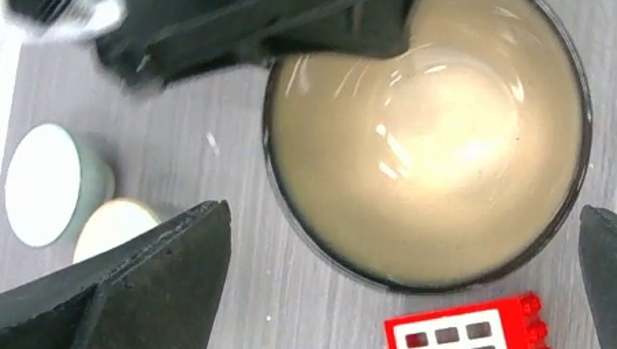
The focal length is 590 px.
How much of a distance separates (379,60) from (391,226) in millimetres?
71

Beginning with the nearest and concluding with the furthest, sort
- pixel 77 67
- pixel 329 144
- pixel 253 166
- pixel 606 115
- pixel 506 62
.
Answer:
pixel 506 62
pixel 329 144
pixel 606 115
pixel 253 166
pixel 77 67

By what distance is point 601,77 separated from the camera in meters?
0.343

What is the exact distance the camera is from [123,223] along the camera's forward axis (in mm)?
510

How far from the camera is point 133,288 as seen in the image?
0.104 m

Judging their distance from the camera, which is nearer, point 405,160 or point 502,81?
point 502,81

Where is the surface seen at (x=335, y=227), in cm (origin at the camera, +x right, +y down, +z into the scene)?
(1.2, 2.1, 23.8)

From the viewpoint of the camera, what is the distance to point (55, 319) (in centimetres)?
8.4

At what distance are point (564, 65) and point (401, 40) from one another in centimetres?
6.6

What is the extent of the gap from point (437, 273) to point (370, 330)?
0.233m

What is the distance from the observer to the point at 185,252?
0.126m

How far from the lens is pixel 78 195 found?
1.835ft

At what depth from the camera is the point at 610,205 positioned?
338 mm

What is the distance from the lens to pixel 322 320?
46.3 centimetres

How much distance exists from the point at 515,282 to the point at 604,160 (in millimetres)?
98

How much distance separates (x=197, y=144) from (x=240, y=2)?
0.405 meters

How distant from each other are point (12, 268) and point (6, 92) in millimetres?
201

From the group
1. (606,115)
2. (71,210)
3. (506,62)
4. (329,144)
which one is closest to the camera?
(506,62)

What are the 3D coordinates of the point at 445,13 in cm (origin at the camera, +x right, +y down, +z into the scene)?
(5.3, -6.3, 22.3)

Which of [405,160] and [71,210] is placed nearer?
[405,160]

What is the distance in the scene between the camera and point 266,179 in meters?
0.503

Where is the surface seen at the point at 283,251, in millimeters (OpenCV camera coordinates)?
(-17, 61, 488)
